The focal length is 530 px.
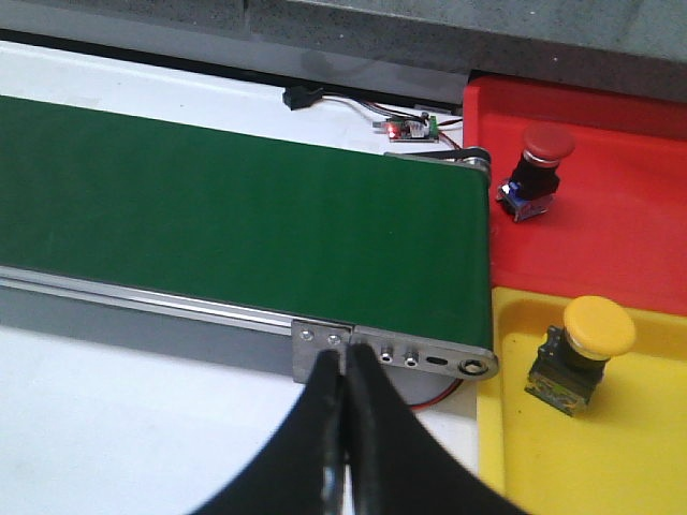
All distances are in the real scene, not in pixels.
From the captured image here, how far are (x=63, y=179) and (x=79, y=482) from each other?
18.6 centimetres

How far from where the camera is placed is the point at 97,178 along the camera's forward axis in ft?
1.15

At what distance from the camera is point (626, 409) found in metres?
0.34

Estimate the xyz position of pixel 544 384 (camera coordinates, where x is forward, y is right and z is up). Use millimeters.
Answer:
(329, 126, -86)

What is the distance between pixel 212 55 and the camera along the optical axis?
55.7 centimetres

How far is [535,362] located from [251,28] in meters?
0.39

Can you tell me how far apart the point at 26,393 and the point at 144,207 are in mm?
133

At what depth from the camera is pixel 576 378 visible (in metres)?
0.31

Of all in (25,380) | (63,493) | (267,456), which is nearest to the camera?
(267,456)

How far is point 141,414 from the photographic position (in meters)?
0.32

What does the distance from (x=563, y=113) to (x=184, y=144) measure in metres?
0.36

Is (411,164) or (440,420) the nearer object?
(440,420)

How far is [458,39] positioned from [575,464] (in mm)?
358

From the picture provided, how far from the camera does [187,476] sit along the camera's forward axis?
0.978 ft

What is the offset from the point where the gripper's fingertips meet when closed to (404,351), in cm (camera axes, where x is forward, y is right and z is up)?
(17.2, 3.2, -2.6)

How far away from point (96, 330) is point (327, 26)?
0.33m

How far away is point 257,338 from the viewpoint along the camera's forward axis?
35.6cm

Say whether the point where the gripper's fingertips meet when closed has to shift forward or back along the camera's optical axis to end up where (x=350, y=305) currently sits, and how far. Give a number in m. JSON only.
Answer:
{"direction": "forward", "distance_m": 0.180}

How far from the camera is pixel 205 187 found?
0.35m

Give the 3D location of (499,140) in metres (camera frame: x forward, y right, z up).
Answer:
(0.511, 0.154, 0.101)

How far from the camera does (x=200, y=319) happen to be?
30.2 centimetres

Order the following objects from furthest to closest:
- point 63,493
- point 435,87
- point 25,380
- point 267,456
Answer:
point 435,87
point 25,380
point 63,493
point 267,456

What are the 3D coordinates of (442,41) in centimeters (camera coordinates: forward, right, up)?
(48.5, 9.4, 18.6)

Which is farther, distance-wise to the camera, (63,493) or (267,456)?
(63,493)

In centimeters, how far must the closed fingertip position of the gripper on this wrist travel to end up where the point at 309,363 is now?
20.5

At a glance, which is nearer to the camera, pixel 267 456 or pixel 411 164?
pixel 267 456

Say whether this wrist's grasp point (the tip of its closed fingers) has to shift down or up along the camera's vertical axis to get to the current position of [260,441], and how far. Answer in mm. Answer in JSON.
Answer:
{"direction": "down", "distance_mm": 84}
